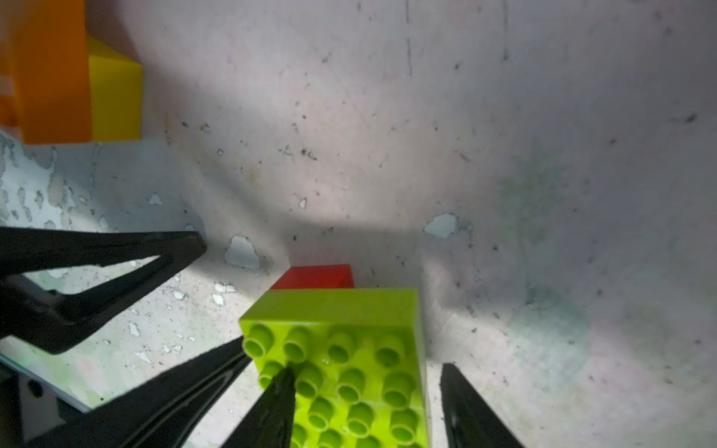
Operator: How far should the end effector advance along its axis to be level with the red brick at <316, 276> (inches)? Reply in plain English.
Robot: Counting only the direction the gripper points, the red brick at <316, 276> is ahead of the jaw tips by 1.2 in.
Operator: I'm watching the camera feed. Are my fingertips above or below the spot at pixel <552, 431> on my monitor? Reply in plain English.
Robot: In the picture, the fingertips are above the spot at pixel <552, 431>.
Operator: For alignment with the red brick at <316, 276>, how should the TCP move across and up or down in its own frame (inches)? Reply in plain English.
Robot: To line the gripper up with the red brick at <316, 276> in its own frame, it should move 0.8 in left and 0.8 in up.
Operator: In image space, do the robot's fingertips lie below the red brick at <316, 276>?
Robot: Yes.
